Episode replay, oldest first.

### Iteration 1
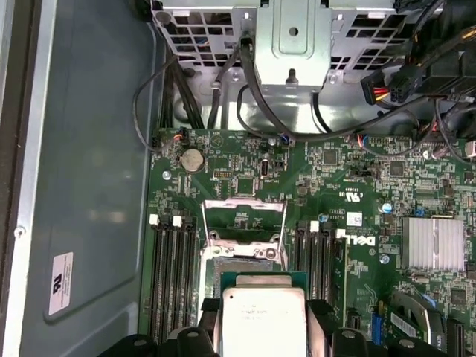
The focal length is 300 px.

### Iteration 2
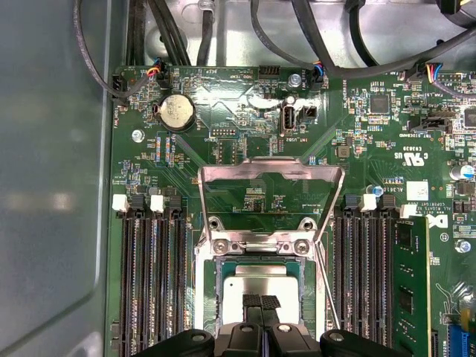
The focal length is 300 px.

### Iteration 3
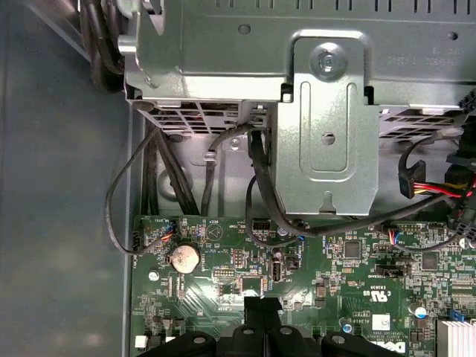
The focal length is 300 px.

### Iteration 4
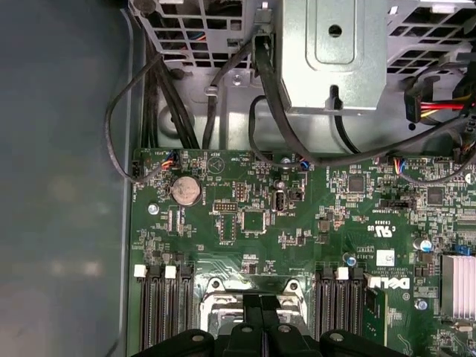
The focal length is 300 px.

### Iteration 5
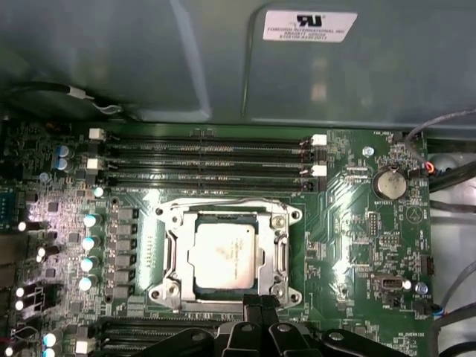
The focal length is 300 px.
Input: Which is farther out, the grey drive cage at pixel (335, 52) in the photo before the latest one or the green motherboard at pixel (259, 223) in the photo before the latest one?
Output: The green motherboard is more distant.
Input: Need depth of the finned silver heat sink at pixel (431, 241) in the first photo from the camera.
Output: Roughly 24.1 centimetres.
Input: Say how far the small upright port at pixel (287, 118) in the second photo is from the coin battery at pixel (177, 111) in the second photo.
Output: Just about 6.4 centimetres.
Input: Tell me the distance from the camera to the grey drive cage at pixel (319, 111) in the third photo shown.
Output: It's about 13.8 centimetres away.
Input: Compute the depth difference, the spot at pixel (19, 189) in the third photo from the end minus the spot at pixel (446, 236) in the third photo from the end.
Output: Something like -11.4 centimetres.
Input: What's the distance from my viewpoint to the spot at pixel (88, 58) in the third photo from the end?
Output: 15.0 centimetres.
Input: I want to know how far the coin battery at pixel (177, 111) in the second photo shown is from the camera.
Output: Around 17.2 centimetres.
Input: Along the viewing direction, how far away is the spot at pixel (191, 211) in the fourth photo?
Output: 21.3 centimetres.
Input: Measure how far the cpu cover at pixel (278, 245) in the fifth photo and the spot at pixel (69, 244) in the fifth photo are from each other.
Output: Just about 14.4 centimetres.
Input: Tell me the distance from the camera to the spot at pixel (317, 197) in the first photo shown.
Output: It's roughly 26.0 centimetres from the lens.
